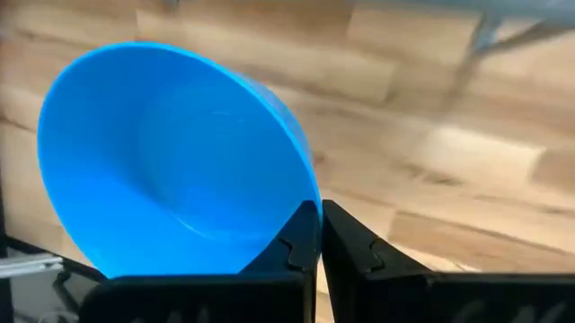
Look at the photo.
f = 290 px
How far into the scene is the spot at pixel (x=331, y=62), counting from the camera, in inches?
=> About 10.8 inches.
I need to know if the spot at pixel (x=344, y=224) is closer than 1.8 inches to the camera. Return a boolean.
=> false
From this vantage point, how far off is the spot at pixel (x=135, y=135), in inches?
=> Close to 5.6 inches.
How far does the camera sit from the single blue bowl near (x=171, y=161), in inches?
=> It's roughly 5.9 inches from the lens.
Camera-to-spot at pixel (x=249, y=209) range, in inches?
=> About 5.9 inches.
What's the camera's distance to the spot at pixel (x=417, y=144), in inches?
=> I'd estimate 10.8 inches.
